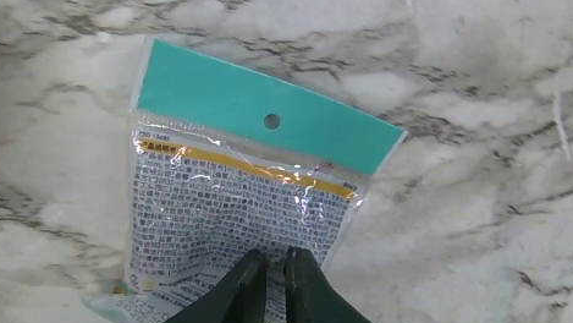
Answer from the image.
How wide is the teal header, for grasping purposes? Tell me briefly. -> Looks like 0.018 m.
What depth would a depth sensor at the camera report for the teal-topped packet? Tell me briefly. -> Somewhere near 0.136 m.
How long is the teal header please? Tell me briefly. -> 0.075 m or so.
